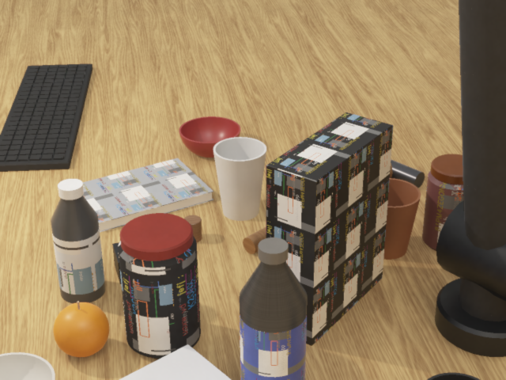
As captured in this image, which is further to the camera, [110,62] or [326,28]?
[326,28]

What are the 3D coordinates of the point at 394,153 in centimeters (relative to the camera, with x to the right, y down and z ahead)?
(23.5, -6.0, 152.8)

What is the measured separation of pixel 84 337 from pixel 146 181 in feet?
1.362

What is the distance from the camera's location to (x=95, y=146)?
5.121 feet

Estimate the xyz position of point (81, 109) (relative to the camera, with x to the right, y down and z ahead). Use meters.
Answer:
(-0.311, -0.146, 1.669)

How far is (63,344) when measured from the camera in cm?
105.2

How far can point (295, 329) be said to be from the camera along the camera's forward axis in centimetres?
93.0

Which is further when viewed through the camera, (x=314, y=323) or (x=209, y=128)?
(x=209, y=128)

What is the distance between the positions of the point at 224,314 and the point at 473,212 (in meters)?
0.338

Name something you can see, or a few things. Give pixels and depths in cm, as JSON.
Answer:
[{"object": "book", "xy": [145, 192], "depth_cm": 138.9}, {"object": "box", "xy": [333, 214], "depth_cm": 103.8}]

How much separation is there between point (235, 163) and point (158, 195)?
6.16 inches

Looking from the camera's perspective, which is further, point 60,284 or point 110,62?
point 110,62

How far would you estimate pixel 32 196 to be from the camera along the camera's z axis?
141.3cm

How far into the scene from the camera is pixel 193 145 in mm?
1488

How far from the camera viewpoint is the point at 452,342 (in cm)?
108.7

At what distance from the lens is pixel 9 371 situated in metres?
1.035

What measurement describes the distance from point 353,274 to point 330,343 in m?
0.093

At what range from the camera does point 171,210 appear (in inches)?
53.90
